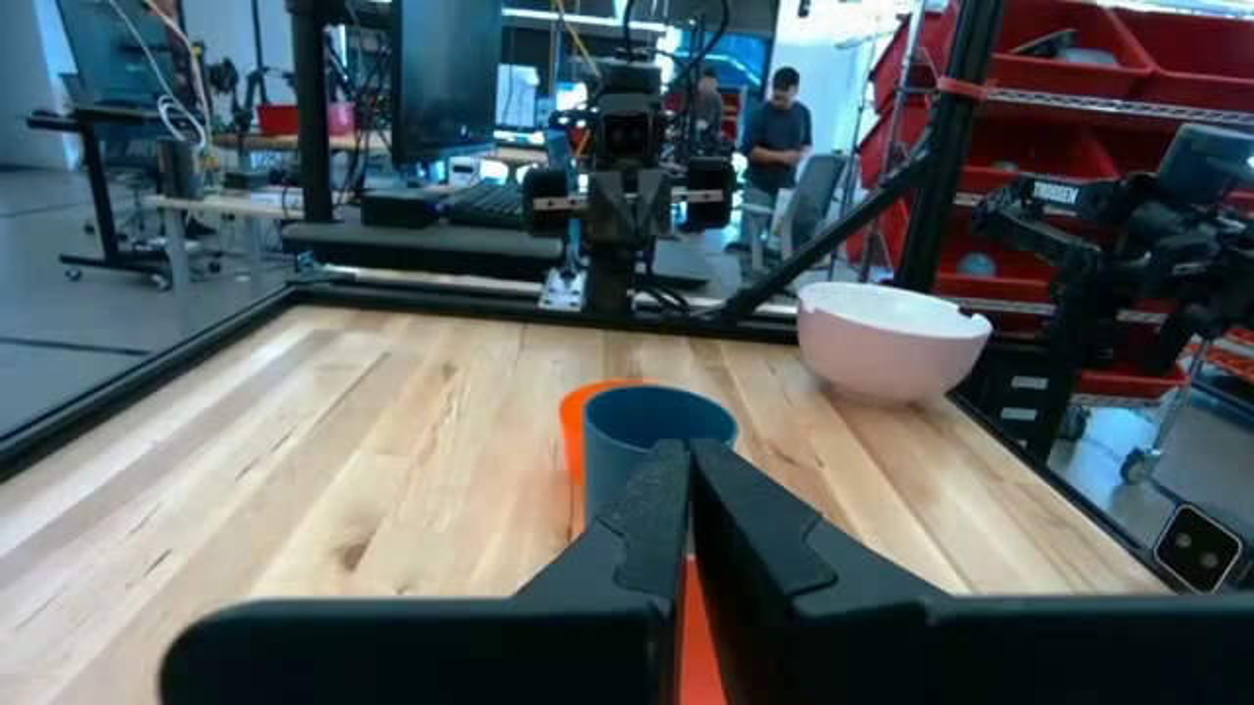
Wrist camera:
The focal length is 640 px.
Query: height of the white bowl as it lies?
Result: The white bowl stands 8.9 cm high.
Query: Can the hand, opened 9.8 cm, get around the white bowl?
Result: no
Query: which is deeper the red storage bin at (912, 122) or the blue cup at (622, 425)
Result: Of the red storage bin at (912, 122) and the blue cup at (622, 425), the more remote from the camera is the red storage bin.
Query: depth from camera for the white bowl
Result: The white bowl appears at a camera distance of 56.8 cm.
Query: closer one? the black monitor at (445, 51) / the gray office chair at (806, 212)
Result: For the black monitor at (445, 51) versus the gray office chair at (806, 212), closer to the camera is the black monitor.
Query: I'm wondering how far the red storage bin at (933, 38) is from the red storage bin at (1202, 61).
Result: Measured point to point, the red storage bin at (1202, 61) and the red storage bin at (933, 38) are 86.5 cm apart.
